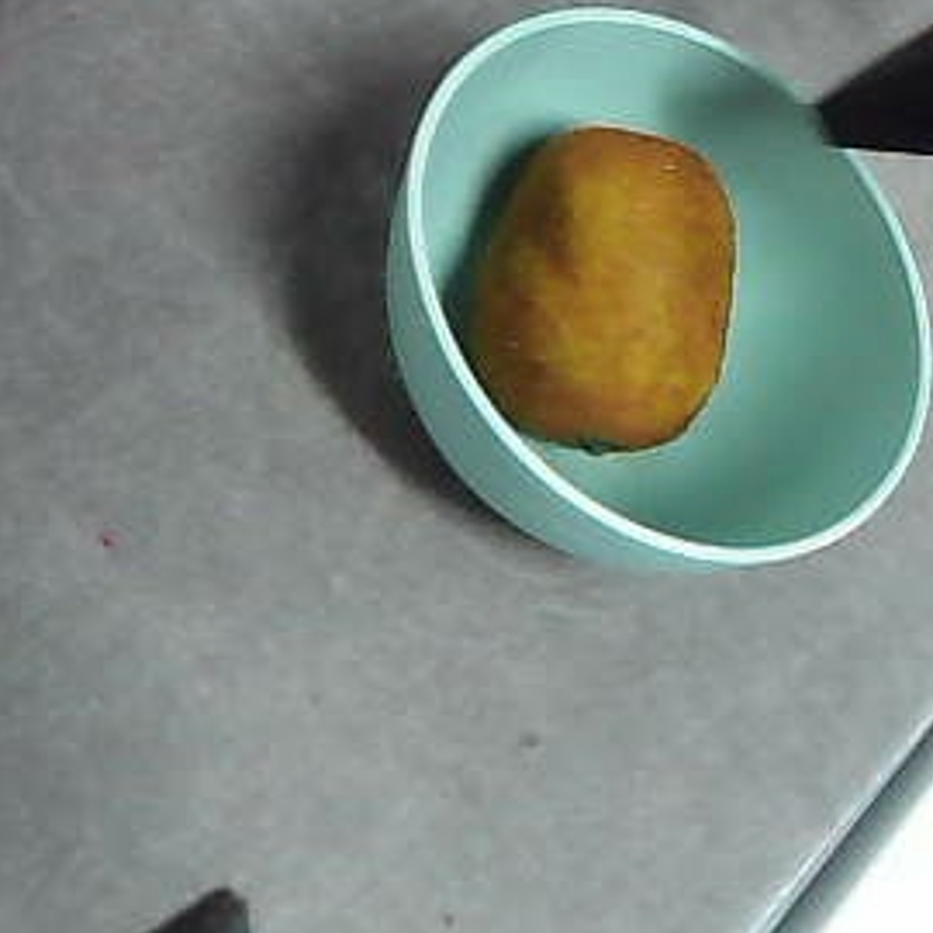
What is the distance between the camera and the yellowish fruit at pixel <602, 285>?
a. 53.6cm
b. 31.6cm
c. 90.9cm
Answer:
b
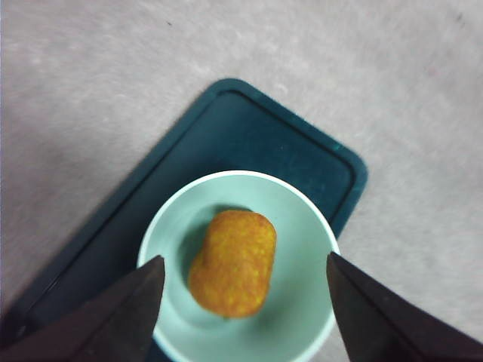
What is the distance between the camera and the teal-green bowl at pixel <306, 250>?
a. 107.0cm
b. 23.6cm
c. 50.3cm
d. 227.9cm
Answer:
b
